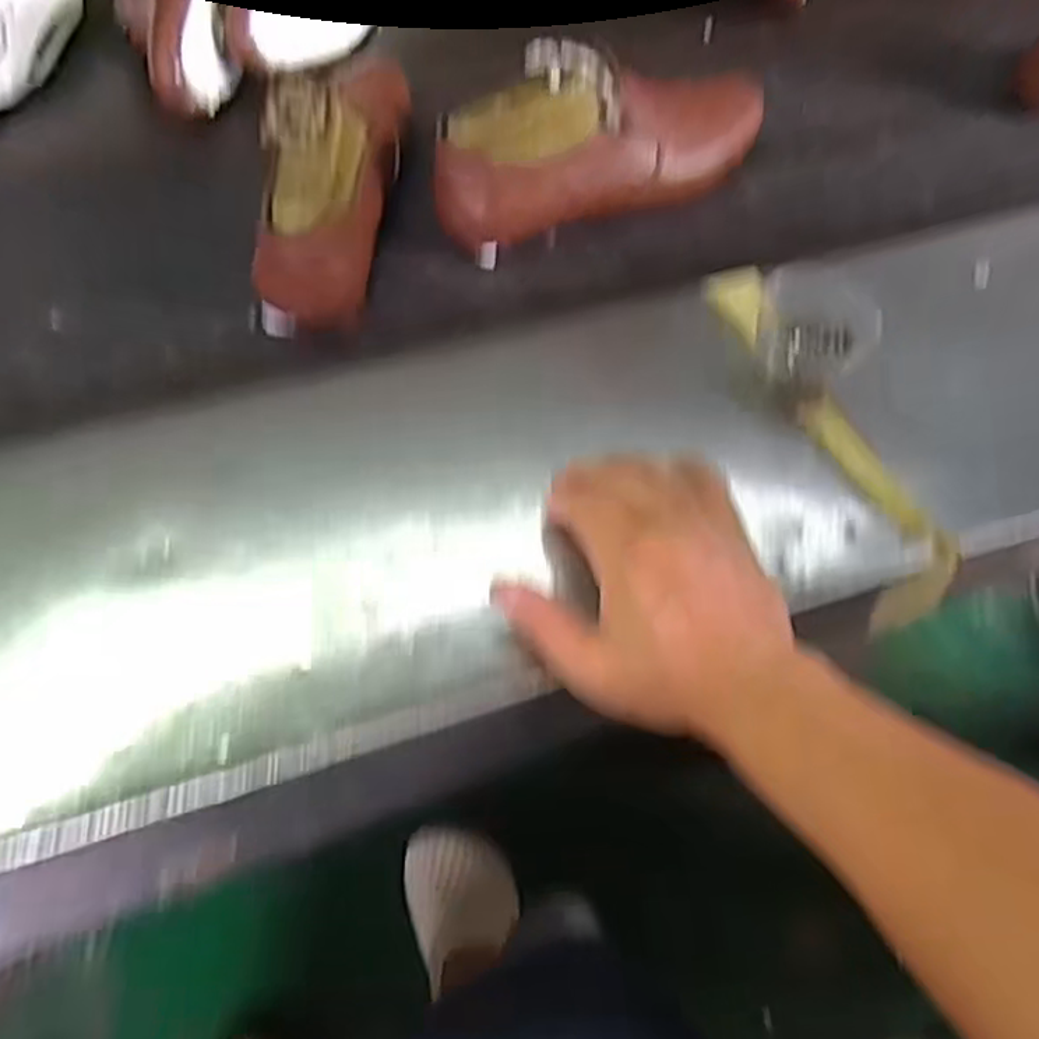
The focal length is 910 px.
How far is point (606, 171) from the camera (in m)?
0.610
